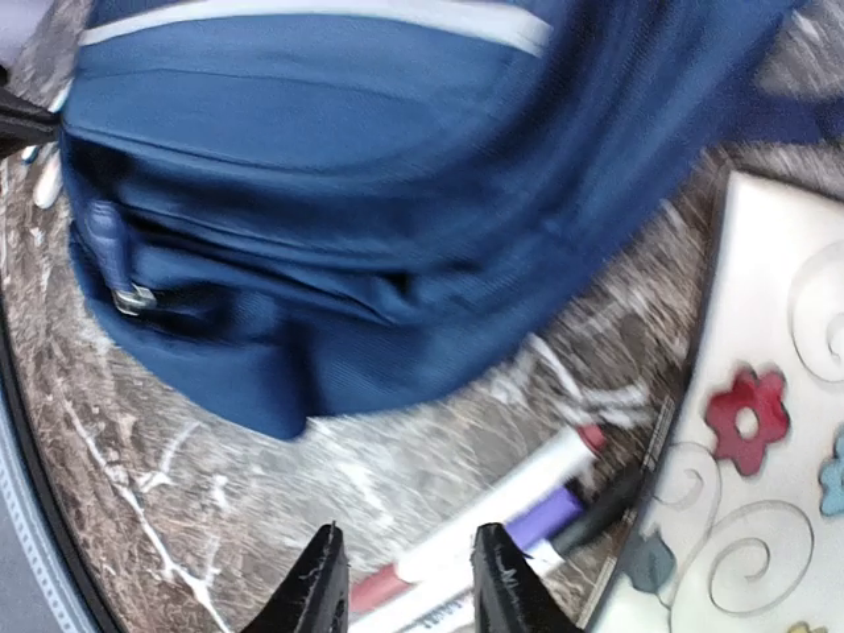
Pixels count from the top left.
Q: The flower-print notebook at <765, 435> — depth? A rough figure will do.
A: 12 centimetres.
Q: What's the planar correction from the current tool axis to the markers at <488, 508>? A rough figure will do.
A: Right by 3 centimetres / down by 4 centimetres.
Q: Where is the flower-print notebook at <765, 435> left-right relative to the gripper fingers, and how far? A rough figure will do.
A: Right by 12 centimetres.
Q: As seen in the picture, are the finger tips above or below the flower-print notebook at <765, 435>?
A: Below.
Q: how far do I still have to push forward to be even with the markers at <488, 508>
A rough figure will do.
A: 5 centimetres.
